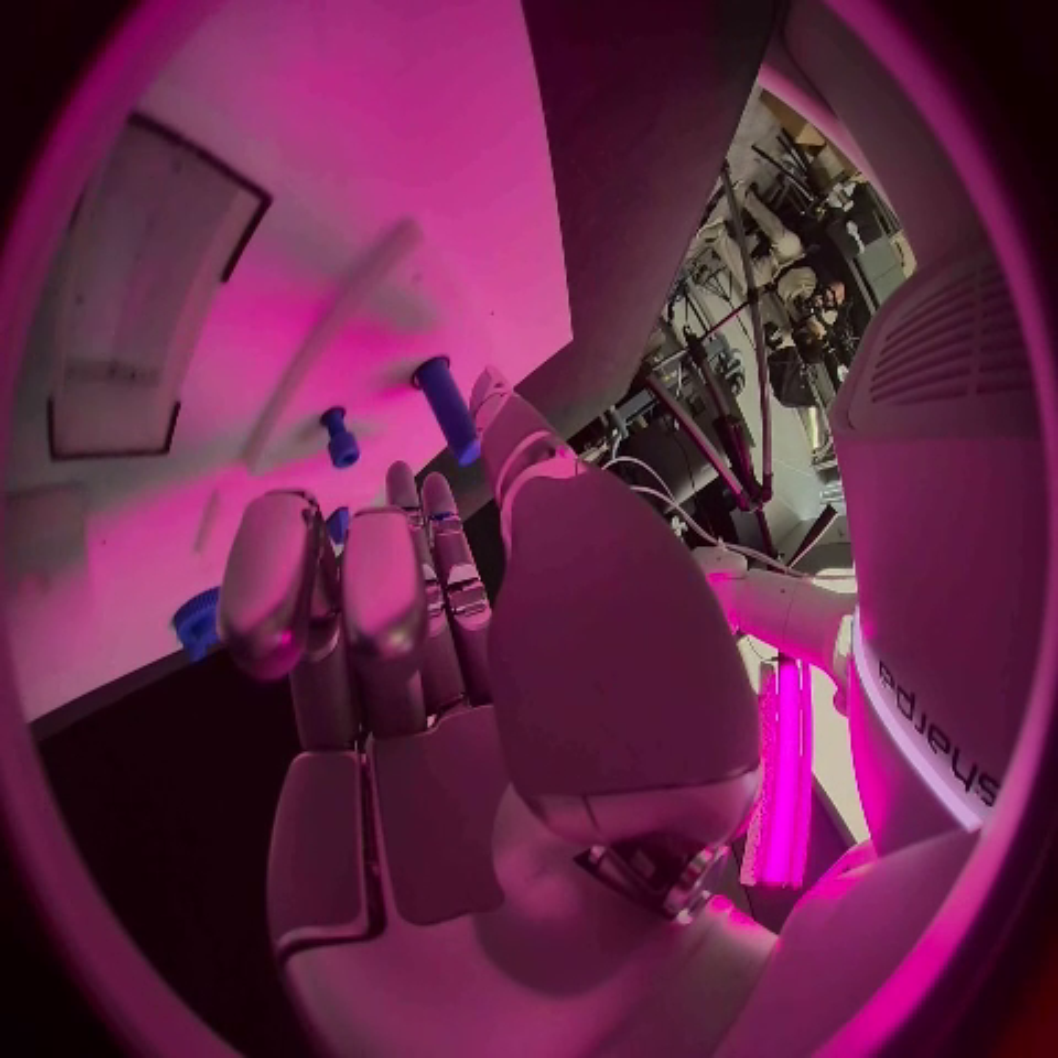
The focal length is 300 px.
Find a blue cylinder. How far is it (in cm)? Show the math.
Position in the image: (435, 380)
Endpoints: (426, 361), (475, 460)
Apparent span = √((475 − 426)² + (460 − 361)²) = 110 px
Physical span ≈ 4.7 cm
Depth = focal length × physical span ÷ apparent span = 300 × 4.7 ÷ 110 = 12.8 cm
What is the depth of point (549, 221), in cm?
10.5
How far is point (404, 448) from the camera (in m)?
0.201
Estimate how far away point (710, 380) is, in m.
0.559
